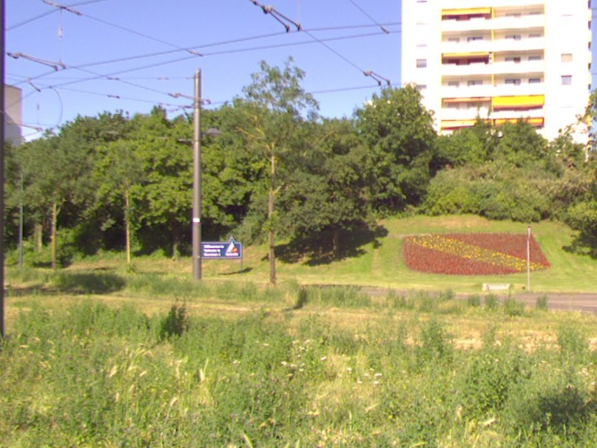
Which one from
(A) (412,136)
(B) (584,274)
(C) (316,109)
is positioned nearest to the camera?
(C) (316,109)

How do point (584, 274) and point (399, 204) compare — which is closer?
point (584, 274)

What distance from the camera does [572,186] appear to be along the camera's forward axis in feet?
171

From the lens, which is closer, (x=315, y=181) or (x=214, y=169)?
(x=315, y=181)

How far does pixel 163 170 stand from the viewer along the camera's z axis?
61673mm

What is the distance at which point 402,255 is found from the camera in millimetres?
47173

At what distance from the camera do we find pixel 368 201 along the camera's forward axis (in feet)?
179

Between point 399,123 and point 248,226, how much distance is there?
1362 cm

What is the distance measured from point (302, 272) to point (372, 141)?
1141cm

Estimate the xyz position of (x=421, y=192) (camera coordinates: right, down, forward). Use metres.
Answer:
(8.89, -2.26, 52.83)

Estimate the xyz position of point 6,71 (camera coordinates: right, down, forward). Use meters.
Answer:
(-2.83, -1.47, 8.07)

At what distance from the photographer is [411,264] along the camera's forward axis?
146 ft

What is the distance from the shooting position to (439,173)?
184ft

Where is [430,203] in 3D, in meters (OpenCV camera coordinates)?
(9.62, -1.46, 52.98)

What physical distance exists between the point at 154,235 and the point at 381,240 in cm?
2577

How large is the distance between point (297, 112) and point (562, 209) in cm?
3222

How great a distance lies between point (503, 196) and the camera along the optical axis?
170 feet

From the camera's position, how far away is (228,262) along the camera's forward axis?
2140 inches

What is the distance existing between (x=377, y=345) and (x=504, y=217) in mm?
43009

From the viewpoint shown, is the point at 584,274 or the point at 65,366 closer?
the point at 65,366

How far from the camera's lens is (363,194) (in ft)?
184

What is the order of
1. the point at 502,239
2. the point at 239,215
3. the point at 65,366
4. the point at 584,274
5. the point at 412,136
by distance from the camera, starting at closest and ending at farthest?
the point at 65,366 → the point at 584,274 → the point at 502,239 → the point at 412,136 → the point at 239,215

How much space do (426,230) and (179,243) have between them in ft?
63.2
